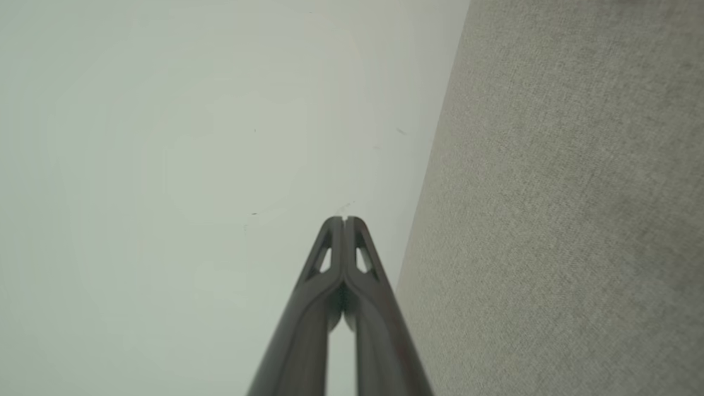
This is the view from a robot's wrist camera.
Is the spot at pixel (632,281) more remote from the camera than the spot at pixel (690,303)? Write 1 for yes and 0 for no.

1

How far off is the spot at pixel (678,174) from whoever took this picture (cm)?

13.1

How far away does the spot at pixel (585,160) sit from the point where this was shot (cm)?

17.0

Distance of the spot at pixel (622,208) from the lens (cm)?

15.2

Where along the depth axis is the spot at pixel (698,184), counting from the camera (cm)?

12.5

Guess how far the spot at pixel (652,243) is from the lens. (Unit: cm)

14.0

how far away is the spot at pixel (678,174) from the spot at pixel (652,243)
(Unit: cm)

2.9

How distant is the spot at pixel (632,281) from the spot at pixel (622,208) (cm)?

3.1

